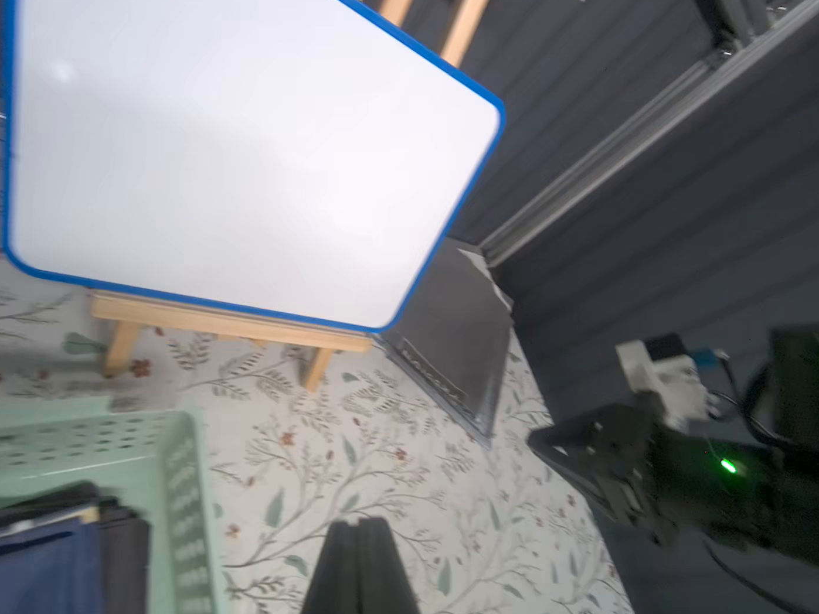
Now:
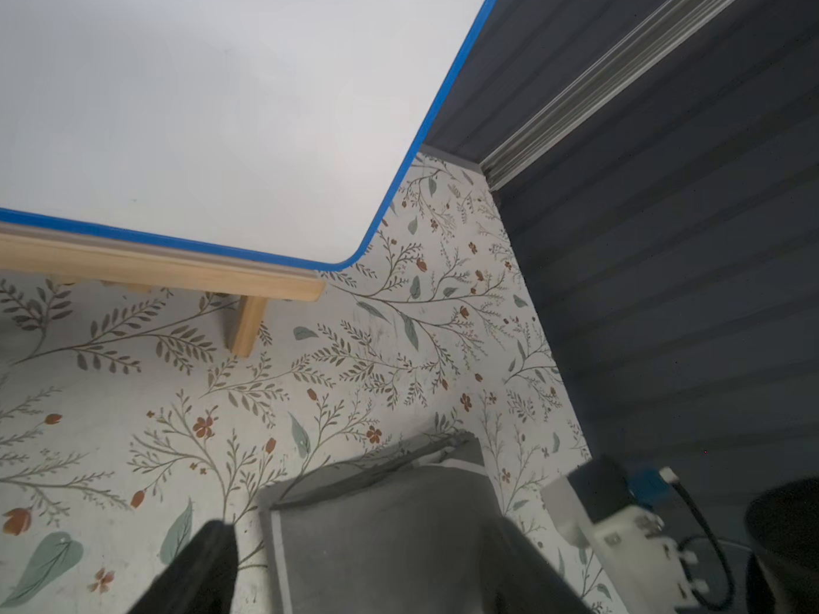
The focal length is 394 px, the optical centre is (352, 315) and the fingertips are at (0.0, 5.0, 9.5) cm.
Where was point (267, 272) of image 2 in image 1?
[337, 333]
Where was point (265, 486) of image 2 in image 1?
[327, 482]
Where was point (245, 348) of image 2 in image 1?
[313, 386]
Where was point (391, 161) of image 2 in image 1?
[416, 257]
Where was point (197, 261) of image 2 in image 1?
[298, 326]
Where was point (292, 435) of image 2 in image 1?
[344, 449]
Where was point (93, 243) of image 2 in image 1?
[247, 318]
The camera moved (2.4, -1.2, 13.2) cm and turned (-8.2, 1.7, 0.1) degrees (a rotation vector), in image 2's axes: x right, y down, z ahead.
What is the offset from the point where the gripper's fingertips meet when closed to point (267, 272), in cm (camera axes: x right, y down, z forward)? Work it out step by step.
Match in image 1: (337, 333)
Lens distortion: small
With the camera's turn undone = (337, 333) rotated by (8.2, -1.7, -0.1) degrees = (325, 276)
Disparity in x = 325 − 267 = 58 px
Pixels from centre = 325 − 352 = -27 px
Depth = (focal length × move right − pixels from centre × move ahead) ÷ disparity = (394 × 2.4 − (-27) × 13.2) ÷ 58 = (945.6 − (-356.4)) ÷ 58 = 1302 ÷ 58 = 22.4 cm
Right of the camera = (x − centre x) × depth ÷ focal length = (267 − 352) × 22.4 ÷ 394 = -4.8 cm
Down from the camera = (y − centre y) × depth ÷ focal length = (272 − 315) × 22.4 ÷ 394 = -2.4 cm
From the fingertips = (right, down, depth) − fingertips = (-4.8, -2.4, 22.4) − (0.0, 5.0, 9.5) = (-4.8, -7.4, 12.9) cm
Would closing now pinch that exact spot? no
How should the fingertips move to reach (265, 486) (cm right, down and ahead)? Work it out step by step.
Match in image 1: (327, 482)
Lens distortion: small
With the camera's turn undone = (327, 482) rotated by (8.2, -1.7, -0.1) degrees = (317, 419)
Disparity in y = 419 − 486 = -67 px
Pixels from centre = 419 − 315 = 104 px
Depth = (focal length × move down − pixels from centre × move ahead) ÷ disparity = (394 × (-1.2) − 104 × 13.2) ÷ (-67) = (-472.8 − 1372.8) ÷ (-67) = -1845.6 ÷ (-67) = 27.5 cm
Right of the camera ≈ -6.1 cm
Down from the camera ≈ 11.2 cm
From the fingertips = (right, down, depth) − fingertips = (-6.1, 11.2, 27.5) − (0.0, 5.0, 9.5) = (-6.1, 6.2, 18.0) cm
Would closing now pinch that exact spot? no
